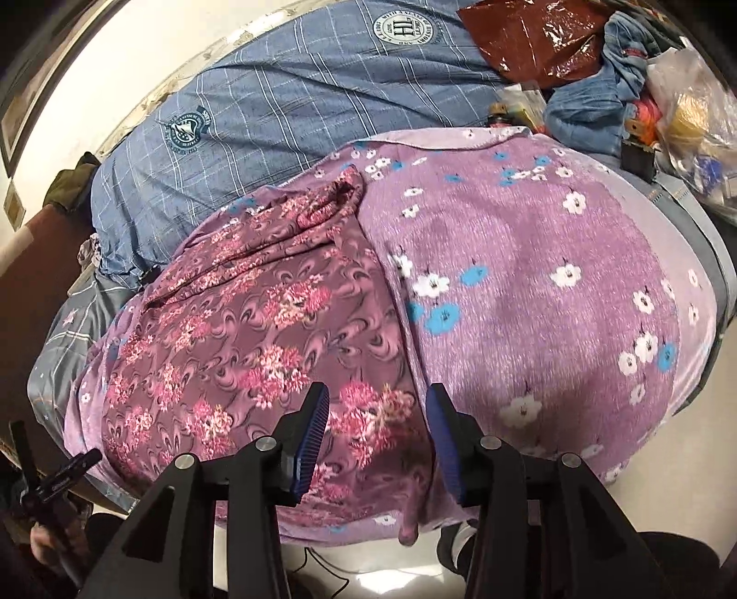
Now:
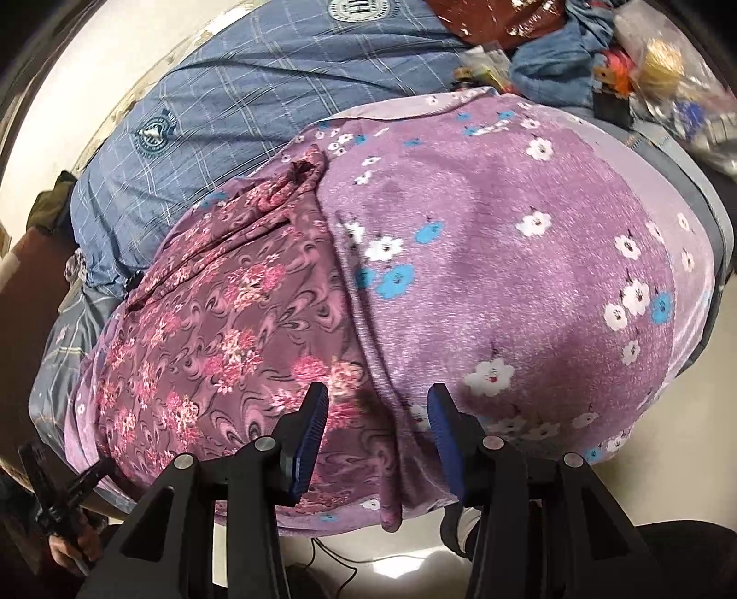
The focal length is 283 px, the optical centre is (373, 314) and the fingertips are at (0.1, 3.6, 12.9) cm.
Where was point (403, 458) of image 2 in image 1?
[435, 478]
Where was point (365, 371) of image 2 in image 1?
[415, 400]
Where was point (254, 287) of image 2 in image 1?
[298, 306]
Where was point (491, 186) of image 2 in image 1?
[530, 236]
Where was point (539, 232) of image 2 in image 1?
[570, 284]
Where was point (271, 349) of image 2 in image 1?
[320, 372]
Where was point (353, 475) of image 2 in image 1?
[383, 491]
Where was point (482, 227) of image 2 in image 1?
[522, 275]
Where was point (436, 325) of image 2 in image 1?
[480, 363]
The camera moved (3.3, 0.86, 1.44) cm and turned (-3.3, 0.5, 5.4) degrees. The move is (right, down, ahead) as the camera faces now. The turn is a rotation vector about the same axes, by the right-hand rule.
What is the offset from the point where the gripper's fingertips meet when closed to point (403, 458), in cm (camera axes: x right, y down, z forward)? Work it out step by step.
In image 1: (435, 478)
Lens distortion: too large to triangulate
Depth ~ 16.0 cm
Right of the camera ~ 1.9 cm
Down from the camera ~ 9.0 cm
From the fingertips = (right, down, depth) - fingertips = (1.9, 9.0, 16.0) - (0.1, 3.6, 12.9) = (1.8, 5.4, 3.1) cm
Between the fingers? no
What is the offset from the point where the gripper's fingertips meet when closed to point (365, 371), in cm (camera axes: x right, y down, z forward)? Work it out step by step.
In image 1: (415, 400)
Lens distortion: small
With the camera's turn undone = (415, 400) rotated by (3.3, -0.5, -5.4) degrees = (419, 378)
Shift in x = 419 - 365 = 54 px
Pixels from centre = 419 - 373 = 46 px
Depth = (focal length * move right - pixels from centre * move ahead) / shift = (283 * 3.3 - 46 * 1.44) / 54 = (933.9 - 66.24) / 54 = 867.66 / 54 = 16.1 cm
Right of the camera = (x - centre x) * depth / focal length = (365 - 373) * 16.1 / 283 = -0.5 cm
Down from the camera = (y - centre y) * depth / focal length = (371 - 314) * 16.1 / 283 = 3.2 cm
From the fingertips = (right, down, depth) - fingertips = (-0.5, 3.2, 16.1) - (0.1, 3.6, 12.9) = (-0.6, -0.4, 3.2) cm
Between the fingers? no
